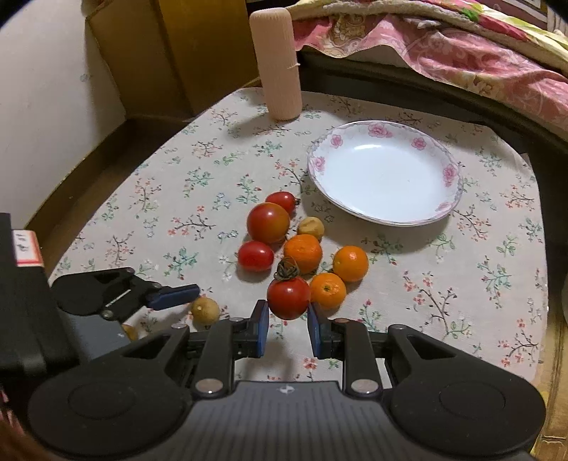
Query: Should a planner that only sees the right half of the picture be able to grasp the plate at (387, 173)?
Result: yes
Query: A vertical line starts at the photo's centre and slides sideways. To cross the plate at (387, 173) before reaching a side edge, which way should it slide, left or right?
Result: right
